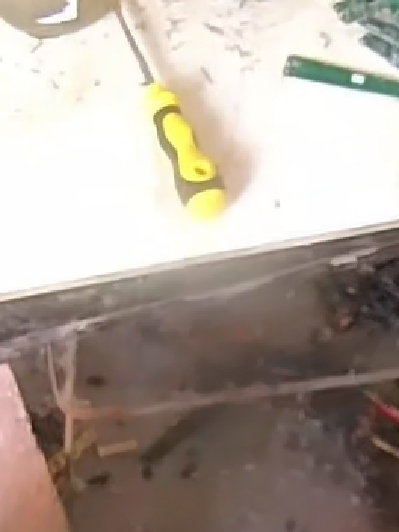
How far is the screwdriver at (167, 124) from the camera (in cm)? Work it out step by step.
Edge pixels: (120, 6), (211, 219)
Physical size across the line of sight ≈ 12.2 cm
Size in the image = √((211 − 120)² + (219 − 6)²) = 232 px
Focal length ≈ 980 px
Depth = focal length × physical size ÷ size in the image = 980 × 12.2 ÷ 232 = 51.5 cm
